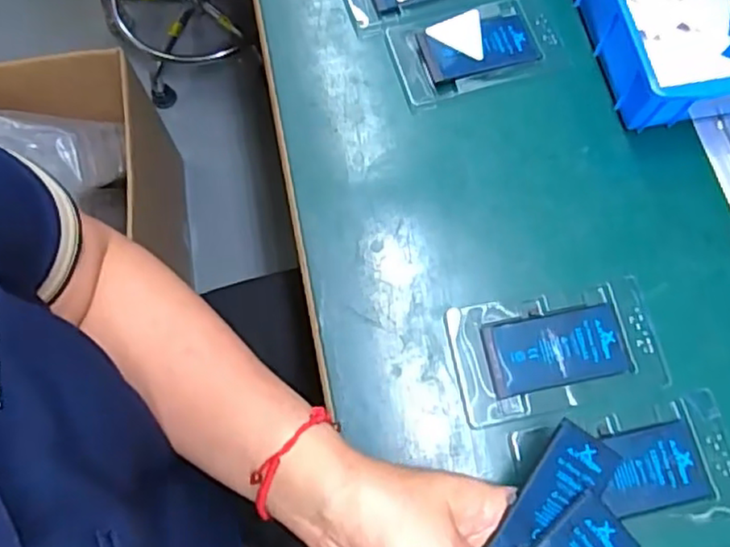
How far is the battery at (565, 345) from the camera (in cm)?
40.7
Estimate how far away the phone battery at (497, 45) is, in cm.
49.0
